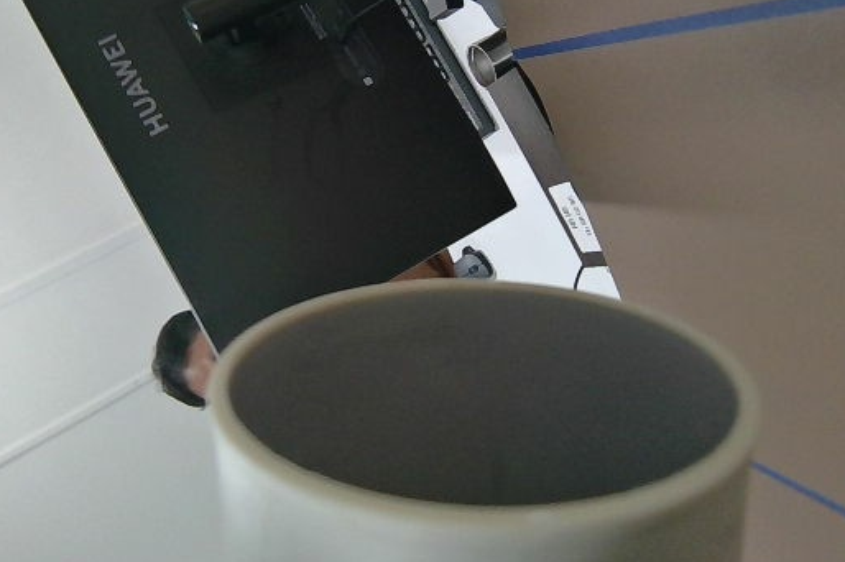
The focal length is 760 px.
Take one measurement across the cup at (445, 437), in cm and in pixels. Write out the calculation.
Physical span ≈ 7.6 cm
Edge pixels: (216, 437), (753, 437)
Apparent span = 753 − 216 = 537 px
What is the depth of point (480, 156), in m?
0.745
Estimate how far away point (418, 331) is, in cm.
15.3
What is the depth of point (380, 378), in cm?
15.1
